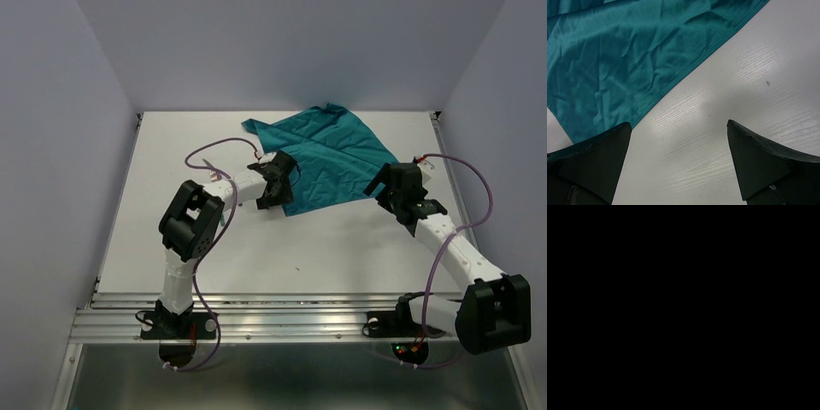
Before grasping the napkin at pixel 632,56, does the gripper need to go left?
[A] Yes
[B] No
A
Along the gripper's pointing direction, how far is the fingertip plane from the napkin at pixel 632,56?
[A] 371 millimetres
[B] 804 millimetres
[C] 79 millimetres
[D] 171 millimetres
D
